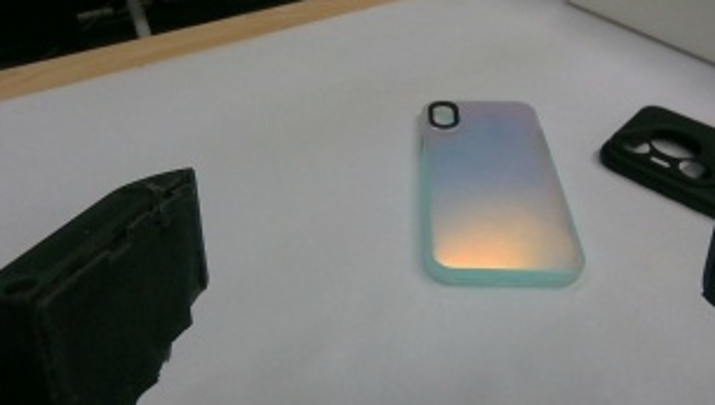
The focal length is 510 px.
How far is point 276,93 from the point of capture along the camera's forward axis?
359mm

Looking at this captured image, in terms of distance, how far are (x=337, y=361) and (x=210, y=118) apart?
19.5 cm

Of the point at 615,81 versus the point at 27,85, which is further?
the point at 27,85

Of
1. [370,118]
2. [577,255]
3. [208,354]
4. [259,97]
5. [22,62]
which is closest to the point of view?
[208,354]

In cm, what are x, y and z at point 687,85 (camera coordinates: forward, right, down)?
(35.3, 24.7, -8.6)

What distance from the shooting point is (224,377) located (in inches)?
8.09

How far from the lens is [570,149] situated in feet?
0.995

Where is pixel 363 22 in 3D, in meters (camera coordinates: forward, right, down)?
(0.443, 0.006, -0.159)

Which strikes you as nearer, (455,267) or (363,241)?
(455,267)

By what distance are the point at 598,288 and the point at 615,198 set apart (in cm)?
6.7

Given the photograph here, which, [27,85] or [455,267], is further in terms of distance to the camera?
[27,85]

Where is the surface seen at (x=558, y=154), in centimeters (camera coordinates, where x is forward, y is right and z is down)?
(30.0, 12.3, -2.9)

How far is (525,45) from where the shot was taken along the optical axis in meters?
0.404

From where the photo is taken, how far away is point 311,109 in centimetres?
34.3

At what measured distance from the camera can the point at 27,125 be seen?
1.105 feet

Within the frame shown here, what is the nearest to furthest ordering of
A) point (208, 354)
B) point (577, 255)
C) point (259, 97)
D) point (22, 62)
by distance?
point (208, 354), point (577, 255), point (259, 97), point (22, 62)

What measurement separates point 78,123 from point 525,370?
0.991 ft

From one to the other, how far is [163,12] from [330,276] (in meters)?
2.055

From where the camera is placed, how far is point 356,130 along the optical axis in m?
0.323

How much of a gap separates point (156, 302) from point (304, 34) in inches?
15.18

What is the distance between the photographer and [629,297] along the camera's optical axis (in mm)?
222

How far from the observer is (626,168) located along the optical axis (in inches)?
10.97

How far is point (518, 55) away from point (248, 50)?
0.710 ft
